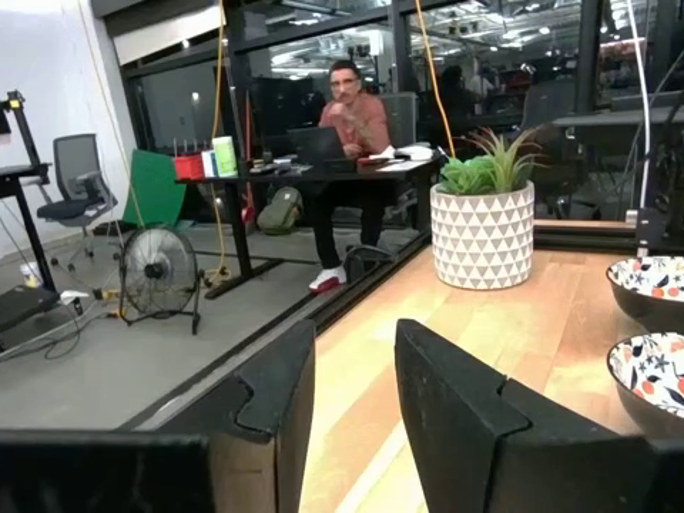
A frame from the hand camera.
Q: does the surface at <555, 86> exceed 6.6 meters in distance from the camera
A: no
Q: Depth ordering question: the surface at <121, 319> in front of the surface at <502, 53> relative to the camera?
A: yes
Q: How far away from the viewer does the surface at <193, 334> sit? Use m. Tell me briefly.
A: The camera is separated from the surface at <193, 334> by 2.43 meters.
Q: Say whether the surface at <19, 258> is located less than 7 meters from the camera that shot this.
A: yes
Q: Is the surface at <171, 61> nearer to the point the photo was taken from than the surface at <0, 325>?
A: no
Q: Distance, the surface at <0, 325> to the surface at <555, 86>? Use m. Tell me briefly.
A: The 3D distance between the surface at <0, 325> and the surface at <555, 86> comes to 3.50 meters.
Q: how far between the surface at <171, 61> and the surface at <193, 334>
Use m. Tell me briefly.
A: The distance from the surface at <171, 61> to the surface at <193, 334> is 2.68 meters.
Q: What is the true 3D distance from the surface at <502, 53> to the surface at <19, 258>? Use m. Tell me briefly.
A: distance from the surface at <502, 53> to the surface at <19, 258> is roughly 3.95 meters
